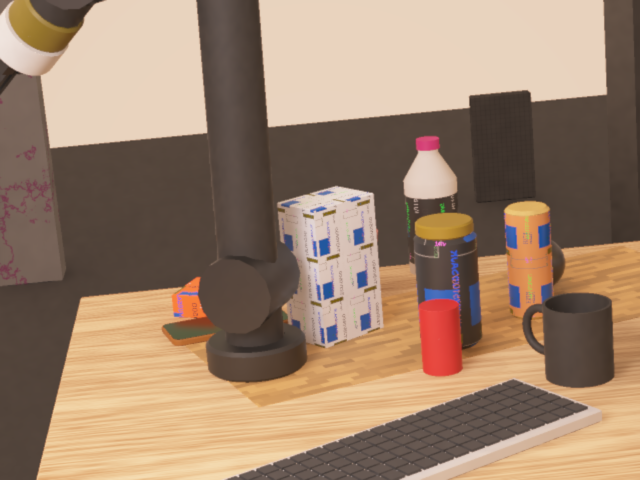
What depth does the camera see the jar @ 450,268 at? 1.77 meters
Which is nearer in depth, point 307,464 or the cylinder @ 440,337? Point 307,464
So how far away from us is the mug @ 574,339 in this picture? 1.65 meters
Is it point 551,418 or point 517,299 that's farther from the camera? Point 517,299
